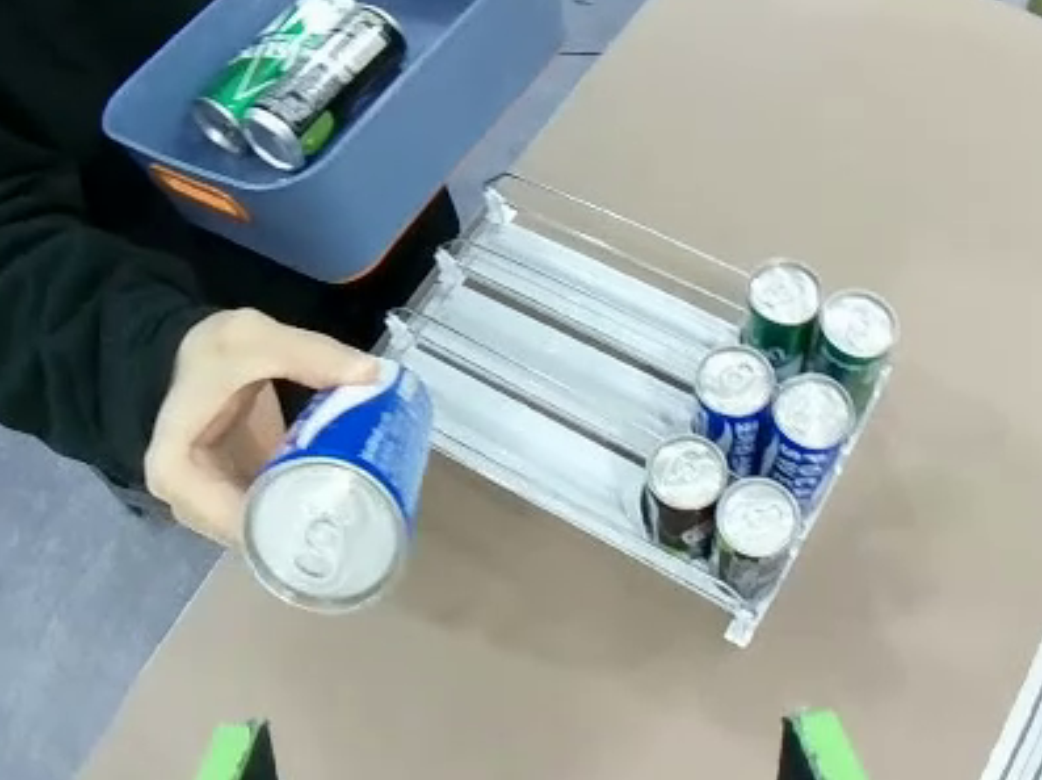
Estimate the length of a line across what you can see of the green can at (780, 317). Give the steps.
Actual span ≈ 4.4 cm
Edge pixels: (749, 313), (814, 322)
Span in pixels = √((814 - 749)² + (322 - 313)²) = 66 px
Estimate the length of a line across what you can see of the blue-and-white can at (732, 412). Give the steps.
Actual span ≈ 4.4 cm
Edge pixels: (699, 412), (767, 412)
Span in pixels = 767 - 699 = 68 px
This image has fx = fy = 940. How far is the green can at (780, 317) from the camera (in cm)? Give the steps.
Distance from the camera = focal length · actual span / span in pixels = 940 · 4.4 / 66 = 62.7 cm
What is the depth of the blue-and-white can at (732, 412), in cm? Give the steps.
Distance from the camera = focal length · actual span / span in pixels = 940 · 4.4 / 68 = 60.8 cm
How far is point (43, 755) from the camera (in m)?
1.592
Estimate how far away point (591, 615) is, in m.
0.690
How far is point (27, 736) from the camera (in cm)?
161.0
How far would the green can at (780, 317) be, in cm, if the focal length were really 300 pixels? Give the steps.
Distance from the camera = focal length · actual span / span in pixels = 300 · 4.4 / 66 = 20.0 cm
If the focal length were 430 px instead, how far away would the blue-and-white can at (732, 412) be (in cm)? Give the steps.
Distance from the camera = focal length · actual span / span in pixels = 430 · 4.4 / 68 = 27.8 cm
